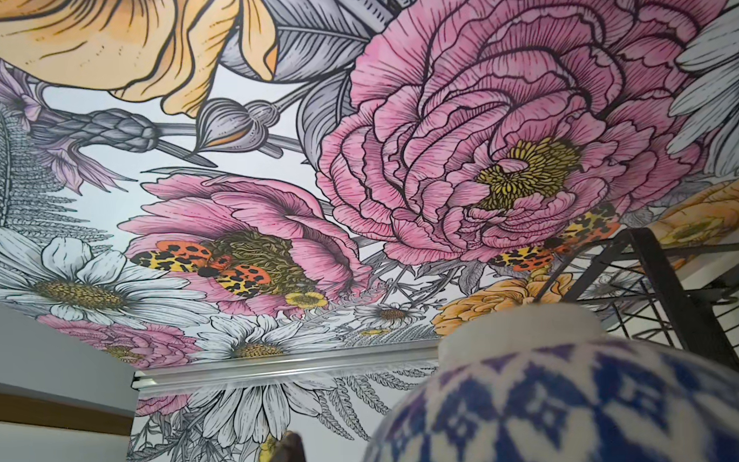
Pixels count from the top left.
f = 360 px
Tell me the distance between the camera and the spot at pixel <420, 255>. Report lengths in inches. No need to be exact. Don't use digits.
Eighteen inches

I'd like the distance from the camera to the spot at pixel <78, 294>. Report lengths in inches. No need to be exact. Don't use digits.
Nineteen inches

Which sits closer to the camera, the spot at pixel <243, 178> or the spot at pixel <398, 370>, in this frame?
The spot at pixel <243, 178>

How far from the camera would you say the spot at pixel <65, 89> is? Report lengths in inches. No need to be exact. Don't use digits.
Ten inches

